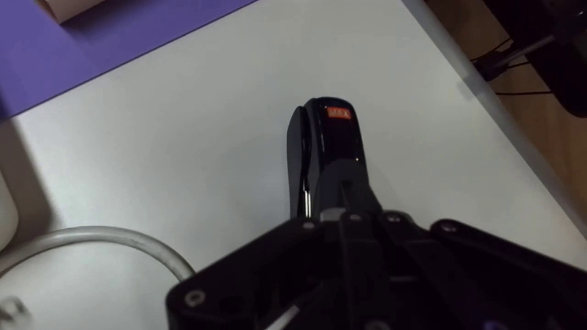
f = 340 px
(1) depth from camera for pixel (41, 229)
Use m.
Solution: It's 0.182 m away.
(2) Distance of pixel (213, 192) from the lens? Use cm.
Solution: It's roughly 21.3 cm from the lens.
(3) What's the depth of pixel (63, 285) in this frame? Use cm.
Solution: That's 18.0 cm.
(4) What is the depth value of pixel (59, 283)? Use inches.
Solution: Looks like 7.1 in.
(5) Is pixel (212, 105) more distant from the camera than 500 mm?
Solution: no
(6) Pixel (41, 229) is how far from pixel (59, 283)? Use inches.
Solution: Straight line: 1.2 in.
